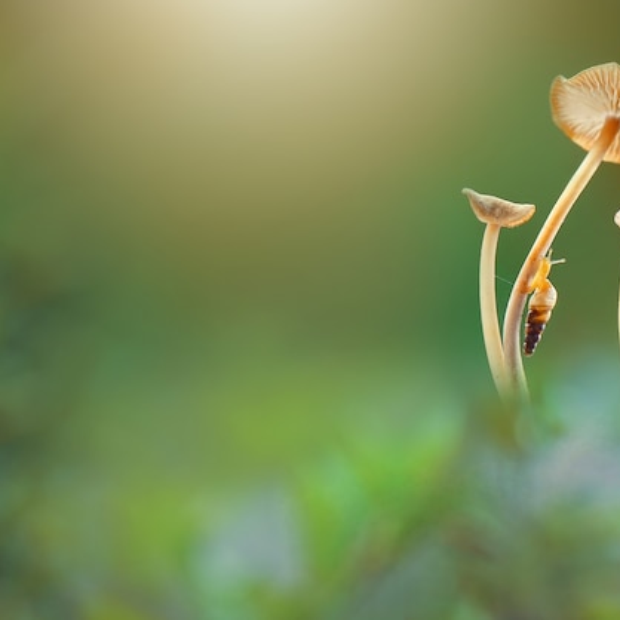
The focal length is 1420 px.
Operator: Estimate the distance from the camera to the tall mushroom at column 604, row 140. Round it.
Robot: 18 centimeters.
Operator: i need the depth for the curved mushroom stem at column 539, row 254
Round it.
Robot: 18 centimeters.
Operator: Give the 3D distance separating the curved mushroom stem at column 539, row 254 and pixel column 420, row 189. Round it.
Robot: 2 centimeters.
